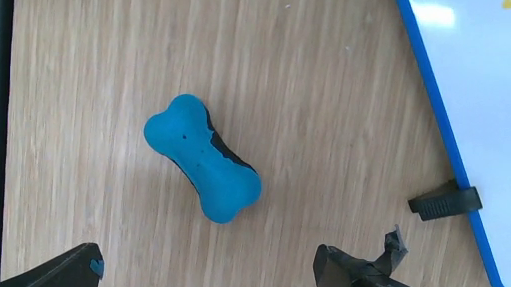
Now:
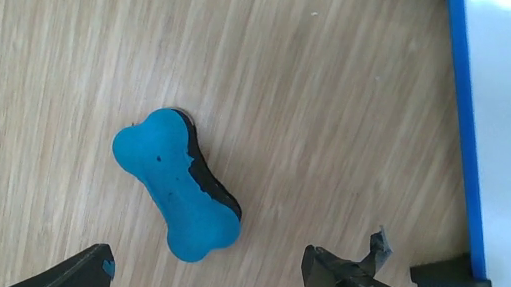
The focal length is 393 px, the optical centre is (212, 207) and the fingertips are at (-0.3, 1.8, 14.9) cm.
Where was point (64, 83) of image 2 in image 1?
[93, 93]
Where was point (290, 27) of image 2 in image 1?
[271, 19]
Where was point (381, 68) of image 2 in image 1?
[348, 39]
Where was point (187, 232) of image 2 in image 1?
[216, 196]
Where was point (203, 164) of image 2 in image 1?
[220, 139]
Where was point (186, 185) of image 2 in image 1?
[210, 155]
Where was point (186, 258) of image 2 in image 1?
[218, 220]
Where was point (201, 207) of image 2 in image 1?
[225, 172]
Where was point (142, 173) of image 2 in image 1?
[171, 151]
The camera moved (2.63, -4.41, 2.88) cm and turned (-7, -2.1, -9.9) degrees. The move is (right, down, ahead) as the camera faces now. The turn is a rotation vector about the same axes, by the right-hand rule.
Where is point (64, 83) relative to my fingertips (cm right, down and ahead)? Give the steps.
Match in image 1: (93, 93)
Lens distortion: small
With the camera's turn undone = (93, 93) rotated by (7, 2.1, 9.9) degrees = (130, 22)
Shift in x = 130 - 64 = 66 px
Pixels from centre = 130 - 212 = -82 px
Depth = (focal length · move right - pixels from centre · move ahead) / shift = (393 · 2.63 - (-82) · 2.88) / 66 = (1033.59 - (-236.16)) / 66 = 1269.75 / 66 = 19.2 cm
Right of the camera = (x - centre x) · depth / focal length = (64 - 212) · 19.2 / 393 = -7.2 cm
Down from the camera = (y - centre y) · depth / focal length = (83 - 207) · 19.2 / 393 = -6.1 cm
Offset = (right, down, depth) - fingertips = (-7.2, -6.1, 19.2) - (-0.3, 1.8, 14.9) = (-6.9, -7.9, 4.3) cm
Is that point where the fingertips would close? no
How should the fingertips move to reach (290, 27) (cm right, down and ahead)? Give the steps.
Match in image 1: (271, 19)
Lens distortion: small
With the camera's turn undone = (271, 19) rotated by (7, 2.1, 9.9) degrees = (329, -30)
Shift in y = -30 - 27 = -57 px
Pixels from centre = -30 - 207 = -237 px
Depth = (focal length · move down - pixels from centre · move ahead) / shift = (393 · (-4.41) - (-237) · 2.88) / (-57) = (-1733.13 - (-682.56)) / (-57) = -1050.57 / (-57) = 18.4 cm
Right of the camera = (x - centre x) · depth / focal length = (290 - 212) · 18.4 / 393 = 3.7 cm
Down from the camera = (y - centre y) · depth / focal length = (27 - 207) · 18.4 / 393 = -8.4 cm
Offset = (right, down, depth) - fingertips = (3.7, -8.4, 18.4) - (-0.3, 1.8, 14.9) = (4.0, -10.2, 3.5) cm
Is that point where the fingertips would close? no
